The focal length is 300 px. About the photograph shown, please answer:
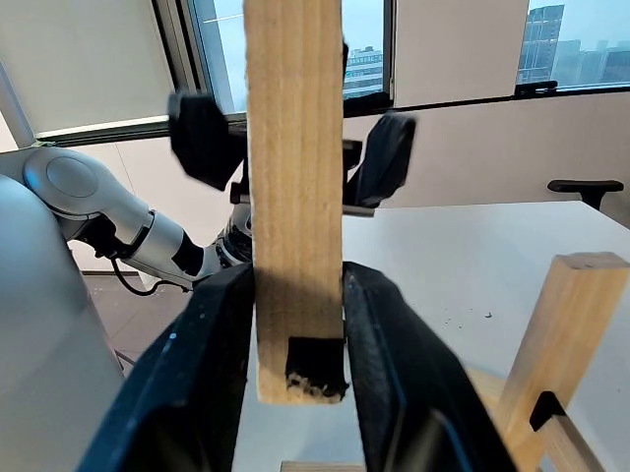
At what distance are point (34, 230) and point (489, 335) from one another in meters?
0.523

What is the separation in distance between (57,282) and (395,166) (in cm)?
28.0

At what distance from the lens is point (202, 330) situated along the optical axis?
2.49 inches

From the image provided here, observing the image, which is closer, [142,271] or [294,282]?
[294,282]

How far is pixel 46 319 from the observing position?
0.769ft

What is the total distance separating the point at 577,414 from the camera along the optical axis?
0.313 meters

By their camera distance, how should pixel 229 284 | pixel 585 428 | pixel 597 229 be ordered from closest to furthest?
pixel 229 284 < pixel 585 428 < pixel 597 229

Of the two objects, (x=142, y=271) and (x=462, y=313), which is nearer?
(x=142, y=271)

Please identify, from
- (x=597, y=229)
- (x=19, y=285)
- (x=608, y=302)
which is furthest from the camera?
(x=597, y=229)

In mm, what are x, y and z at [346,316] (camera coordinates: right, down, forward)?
(13, 20, 94)

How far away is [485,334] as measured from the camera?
0.422 meters

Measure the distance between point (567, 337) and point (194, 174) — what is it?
0.234 m

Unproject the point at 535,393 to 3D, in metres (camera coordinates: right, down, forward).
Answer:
(0.154, 0.094, 0.200)

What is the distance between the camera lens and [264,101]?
88 millimetres

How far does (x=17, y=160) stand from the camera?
0.777 ft

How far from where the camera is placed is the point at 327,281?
9.5 centimetres

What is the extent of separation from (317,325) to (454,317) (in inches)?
16.97

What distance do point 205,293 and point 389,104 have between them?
138.2cm

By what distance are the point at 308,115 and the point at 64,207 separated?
0.273 meters

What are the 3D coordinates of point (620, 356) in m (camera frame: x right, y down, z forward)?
(0.390, 0.129, 0.365)

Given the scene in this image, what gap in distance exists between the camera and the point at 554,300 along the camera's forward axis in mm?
179

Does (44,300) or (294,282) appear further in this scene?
(44,300)

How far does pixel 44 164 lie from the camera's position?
0.249m
